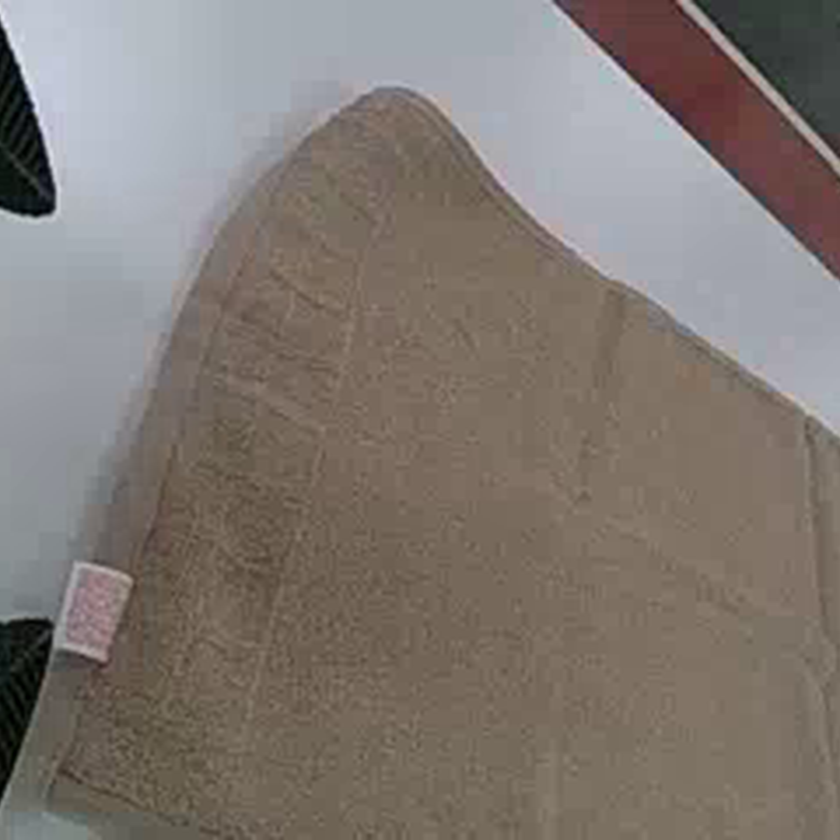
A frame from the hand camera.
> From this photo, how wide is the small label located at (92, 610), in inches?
Approximately 0.7 inches
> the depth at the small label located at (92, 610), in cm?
Approximately 23.9 centimetres
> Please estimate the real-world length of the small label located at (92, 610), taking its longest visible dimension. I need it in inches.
Approximately 1.0 inches
